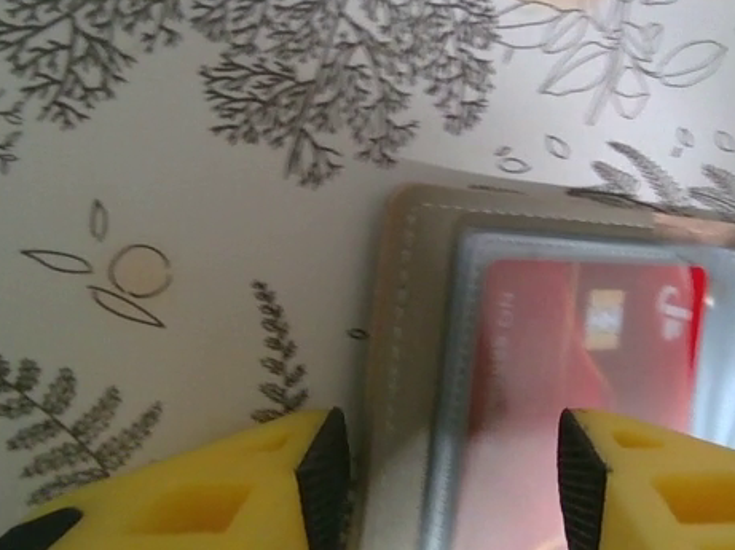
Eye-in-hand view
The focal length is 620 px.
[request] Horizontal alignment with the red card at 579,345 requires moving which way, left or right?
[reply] From what I can see, right.
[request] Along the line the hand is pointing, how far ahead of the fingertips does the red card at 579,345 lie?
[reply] About 0.018 m, forward only.
